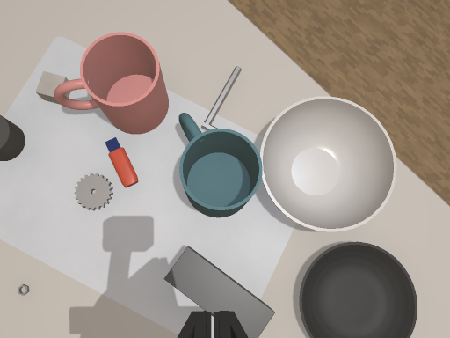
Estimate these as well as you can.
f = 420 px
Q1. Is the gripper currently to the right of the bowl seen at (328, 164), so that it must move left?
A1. nope

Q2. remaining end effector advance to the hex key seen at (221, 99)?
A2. Still 38.2 cm.

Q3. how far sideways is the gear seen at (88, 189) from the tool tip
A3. Best guess: 13.5 cm left.

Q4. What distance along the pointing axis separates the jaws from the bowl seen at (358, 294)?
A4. 29.7 cm forward.

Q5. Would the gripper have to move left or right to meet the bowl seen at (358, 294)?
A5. Right, no doubt.

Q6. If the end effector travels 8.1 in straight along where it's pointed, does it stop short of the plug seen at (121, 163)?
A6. yep

